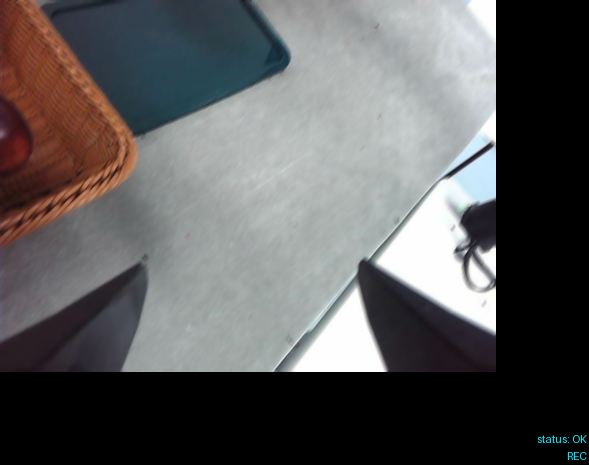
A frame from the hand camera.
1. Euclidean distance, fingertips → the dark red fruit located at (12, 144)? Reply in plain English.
Distance from the claw tips to the dark red fruit located at (12, 144) is estimated at 220 mm.
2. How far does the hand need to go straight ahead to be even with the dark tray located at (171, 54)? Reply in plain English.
The dark tray located at (171, 54) lies ahead of the gripper tips, along the gripper axis, by 325 mm.
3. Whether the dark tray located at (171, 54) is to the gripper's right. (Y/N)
N
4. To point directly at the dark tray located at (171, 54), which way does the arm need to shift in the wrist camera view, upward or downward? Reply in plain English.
To be aimed dead at the dark tray located at (171, 54), I should move in my camera view up.
